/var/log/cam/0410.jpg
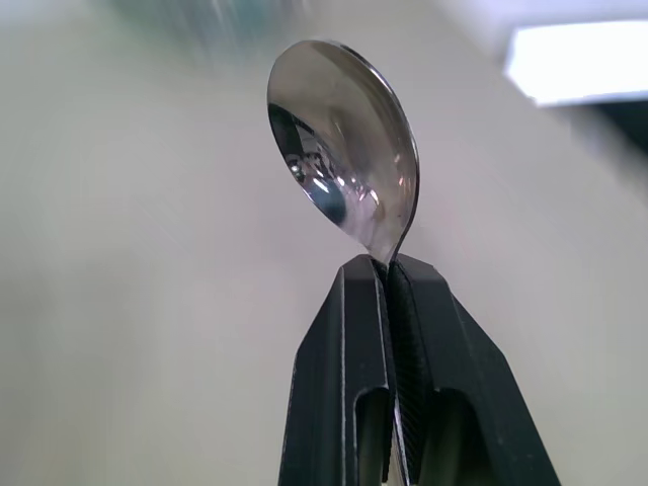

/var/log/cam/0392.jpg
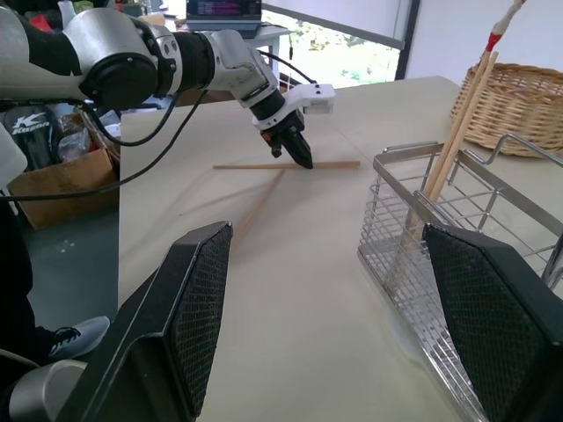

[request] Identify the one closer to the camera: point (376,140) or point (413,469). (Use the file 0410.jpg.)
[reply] point (413,469)
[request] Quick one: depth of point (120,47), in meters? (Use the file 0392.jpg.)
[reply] about 0.295 meters
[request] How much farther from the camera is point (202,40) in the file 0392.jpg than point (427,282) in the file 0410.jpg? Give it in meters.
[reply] 0.297 meters
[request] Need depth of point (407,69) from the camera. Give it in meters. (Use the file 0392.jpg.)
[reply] about 1.173 meters
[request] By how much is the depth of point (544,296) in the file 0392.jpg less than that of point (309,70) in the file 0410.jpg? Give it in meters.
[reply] 0.037 meters
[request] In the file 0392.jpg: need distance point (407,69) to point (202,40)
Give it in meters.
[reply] about 1.000 meters
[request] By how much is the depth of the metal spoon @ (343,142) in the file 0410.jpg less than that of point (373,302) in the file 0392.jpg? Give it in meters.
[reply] 0.262 meters
